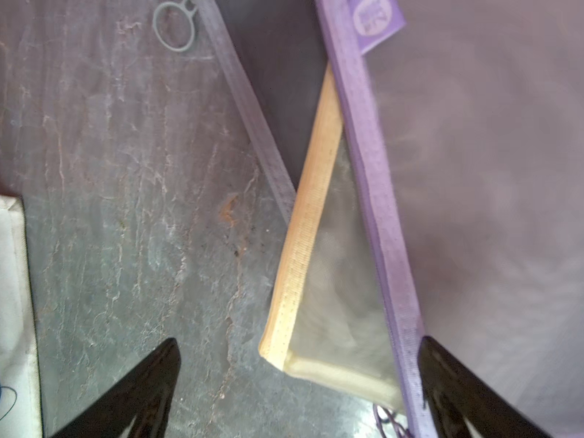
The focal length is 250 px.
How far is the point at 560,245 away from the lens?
0.100 metres

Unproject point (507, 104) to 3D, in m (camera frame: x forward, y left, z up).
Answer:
(0.101, -0.090, 0.045)

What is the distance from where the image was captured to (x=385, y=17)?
9.6 cm

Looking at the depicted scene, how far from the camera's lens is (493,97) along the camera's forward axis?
102 mm

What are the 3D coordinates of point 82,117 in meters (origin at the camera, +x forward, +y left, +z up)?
(0.199, 0.169, 0.076)

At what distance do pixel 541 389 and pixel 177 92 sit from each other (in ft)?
0.802

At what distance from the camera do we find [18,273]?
0.827 feet

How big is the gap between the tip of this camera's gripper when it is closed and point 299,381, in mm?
74

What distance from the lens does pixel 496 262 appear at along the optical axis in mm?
109

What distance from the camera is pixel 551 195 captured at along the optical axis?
0.099 meters

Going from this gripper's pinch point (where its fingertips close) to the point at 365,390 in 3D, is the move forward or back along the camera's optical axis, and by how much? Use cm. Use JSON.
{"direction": "forward", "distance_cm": 3.1}

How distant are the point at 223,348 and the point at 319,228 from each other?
4.42 inches

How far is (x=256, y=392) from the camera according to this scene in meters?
0.167

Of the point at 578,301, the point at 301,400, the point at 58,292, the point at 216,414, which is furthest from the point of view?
the point at 58,292

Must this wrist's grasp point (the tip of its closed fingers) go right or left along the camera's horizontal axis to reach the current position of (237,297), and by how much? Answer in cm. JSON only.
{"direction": "left", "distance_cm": 3.8}

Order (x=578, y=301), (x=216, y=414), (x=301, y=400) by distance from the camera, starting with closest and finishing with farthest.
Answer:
1. (x=578, y=301)
2. (x=301, y=400)
3. (x=216, y=414)

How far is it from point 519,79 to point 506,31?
0.019m

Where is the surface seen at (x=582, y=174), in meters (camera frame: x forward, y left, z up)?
(0.095, -0.115, 0.016)

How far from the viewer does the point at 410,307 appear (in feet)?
0.342

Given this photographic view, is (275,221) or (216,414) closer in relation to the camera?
(275,221)

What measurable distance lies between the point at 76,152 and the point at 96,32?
0.089 meters

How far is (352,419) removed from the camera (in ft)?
0.473

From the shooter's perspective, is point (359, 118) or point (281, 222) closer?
point (359, 118)

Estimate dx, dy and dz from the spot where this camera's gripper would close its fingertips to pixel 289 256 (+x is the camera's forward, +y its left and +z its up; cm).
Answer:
(3.0, 0.3, 3.1)

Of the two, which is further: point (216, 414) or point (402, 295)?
point (216, 414)

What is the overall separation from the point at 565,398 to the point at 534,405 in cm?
1.2

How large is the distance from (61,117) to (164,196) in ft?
0.418
